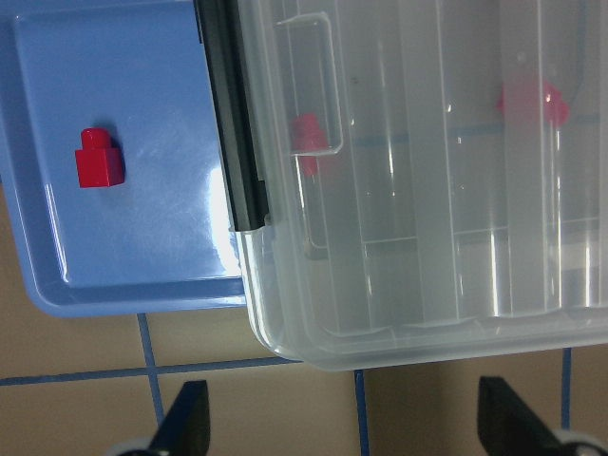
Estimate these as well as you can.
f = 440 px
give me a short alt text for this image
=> Wrist camera view of plastic trays and red pieces
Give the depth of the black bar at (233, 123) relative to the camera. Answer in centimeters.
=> 28.2
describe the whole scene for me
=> A blue tray sits on a tan tiled surface with dark blue lines, and a red block with a round knob is in it. A translucent ribbed plastic lid or bin with a black strip along one edge covers the right side, and more red shapes show through it. Dark gripper tips poke in at the bottom of the frame.
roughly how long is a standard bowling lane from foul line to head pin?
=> It's 60 feet, or about 18.3 meters.
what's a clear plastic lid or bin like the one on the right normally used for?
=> It's normally used for storing or covering things while keeping them visible.
